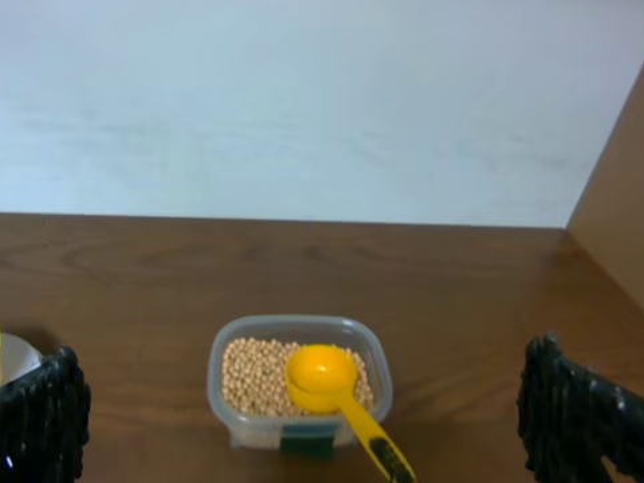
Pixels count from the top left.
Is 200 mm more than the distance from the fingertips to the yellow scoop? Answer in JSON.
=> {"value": false}
